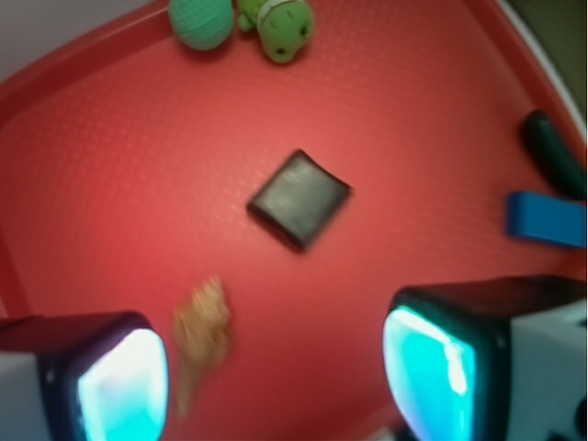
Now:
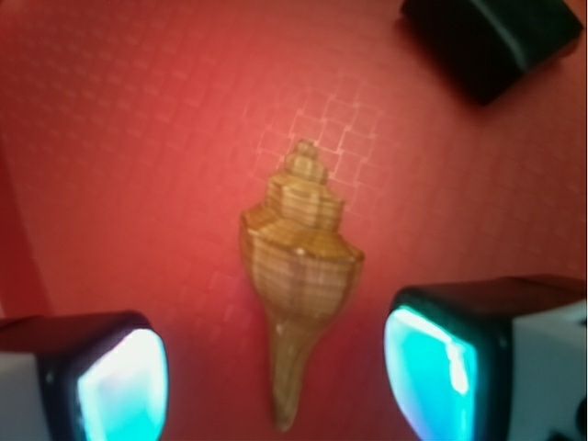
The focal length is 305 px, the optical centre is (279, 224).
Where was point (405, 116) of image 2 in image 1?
[238, 246]
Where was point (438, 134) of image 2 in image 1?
[256, 256]
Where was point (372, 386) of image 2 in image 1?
[225, 395]
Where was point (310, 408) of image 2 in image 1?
[192, 410]
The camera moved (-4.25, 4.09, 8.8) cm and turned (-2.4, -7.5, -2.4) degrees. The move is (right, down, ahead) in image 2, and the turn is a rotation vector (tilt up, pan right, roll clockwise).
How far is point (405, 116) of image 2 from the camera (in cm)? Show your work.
Same point in image 1: (238, 246)
Lens distortion: small
With the camera's turn undone = (238, 246) rotated by (2.4, 7.5, 2.4) degrees = (278, 232)
Disparity in x = 278 - 405 = -127 px
Pixels from centre = 278 - 279 = -1 px
Depth = (focal length * move right - pixels from centre * move ahead) / disparity = (305 * (-4.25) - (-1) * 8.8) / (-127) = (-1296.25 - (-8.8)) / (-127) = -1287.45 / (-127) = 10.1 cm
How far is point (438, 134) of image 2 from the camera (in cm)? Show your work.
Same point in image 1: (256, 256)
Lens distortion: small
With the camera's turn undone = (256, 256) rotated by (2.4, 7.5, 2.4) degrees = (295, 243)
Disparity in x = 295 - 438 = -143 px
Pixels from centre = 295 - 279 = 16 px
Depth = (focal length * move right - pixels from centre * move ahead) / disparity = (305 * (-4.25) - 16 * 8.8) / (-143) = (-1296.25 - 140.8) / (-143) = -1437.05 / (-143) = 10.0 cm
